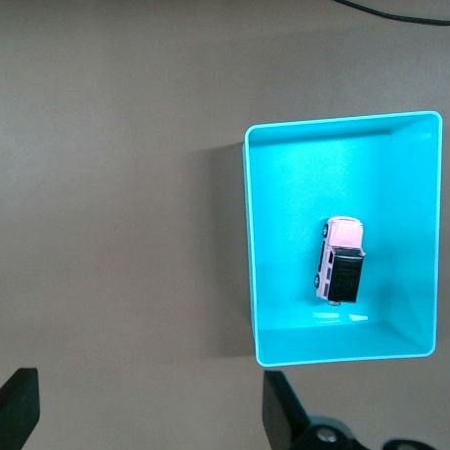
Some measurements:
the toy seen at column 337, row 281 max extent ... 13.1 cm
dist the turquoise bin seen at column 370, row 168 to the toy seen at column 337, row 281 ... 17.2 cm
